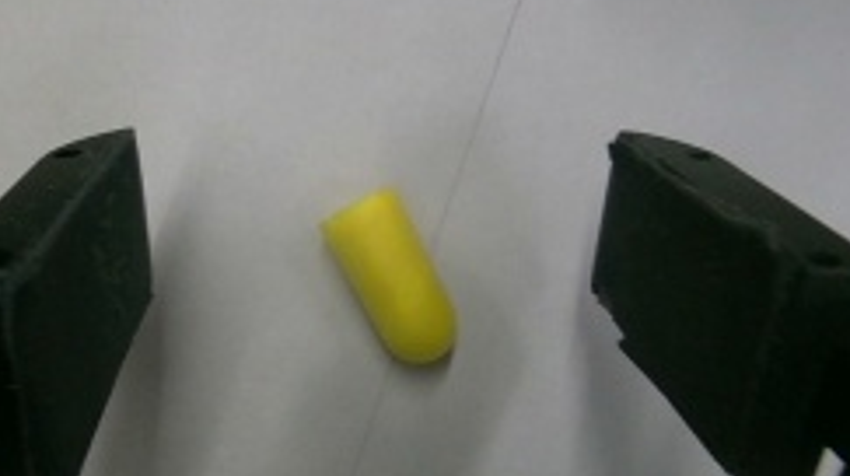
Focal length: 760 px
The small yellow foam earplug is how far from the camera in cm?
=> 10
